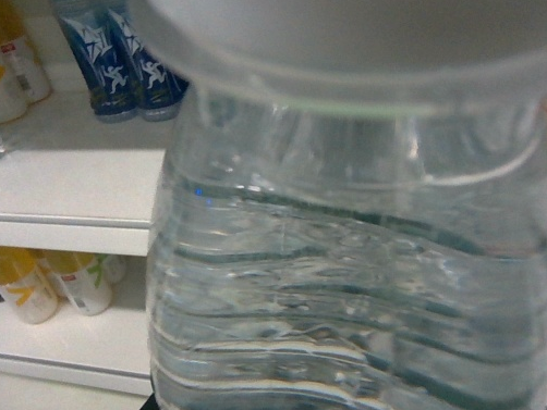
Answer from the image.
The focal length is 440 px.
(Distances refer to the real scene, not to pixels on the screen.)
> Distance between the spot at pixel <126, 179> and the spot at pixel <12, 308> please
Roughly is fine. Don't use digits.
Thirty-nine centimetres.
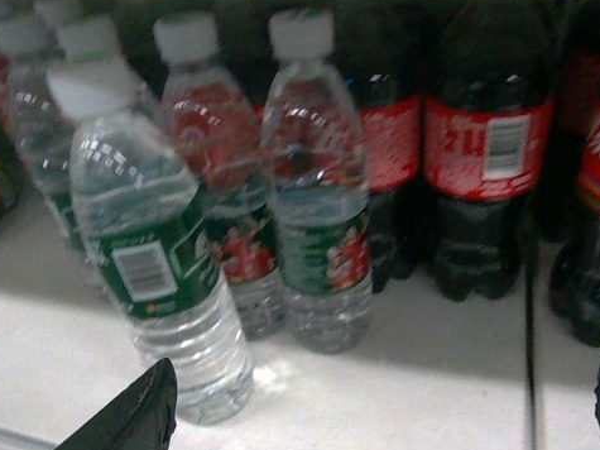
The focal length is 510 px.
> Distance between the spot at pixel <293, 365> and the spot at pixel <445, 346> please
Roughly is fine. Don't use digits.
Eleven centimetres.
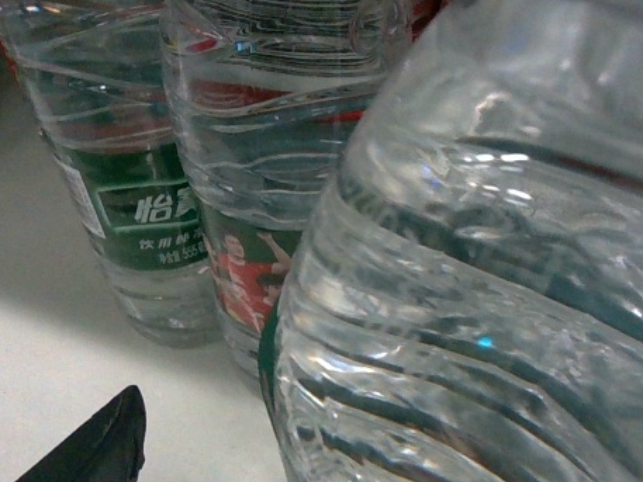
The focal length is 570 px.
> Distance between the spot at pixel <260, 246> and the spot at pixel <111, 472> please
Roughly is fine. Don't use digits.
Seven centimetres.
